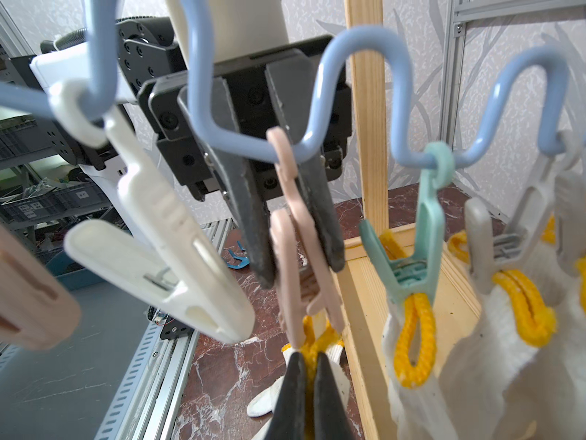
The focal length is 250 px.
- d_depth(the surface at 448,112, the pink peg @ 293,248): 61 cm.
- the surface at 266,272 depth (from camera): 8 cm.
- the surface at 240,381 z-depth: 42 cm.
